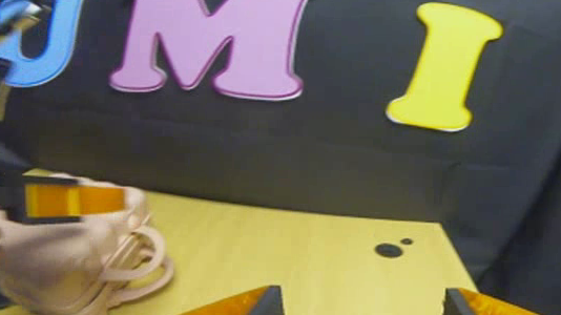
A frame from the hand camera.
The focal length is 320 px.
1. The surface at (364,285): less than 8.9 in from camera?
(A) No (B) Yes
A
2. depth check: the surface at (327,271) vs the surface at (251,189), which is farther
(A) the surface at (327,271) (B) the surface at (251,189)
B
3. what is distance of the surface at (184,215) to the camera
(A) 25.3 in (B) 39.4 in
A
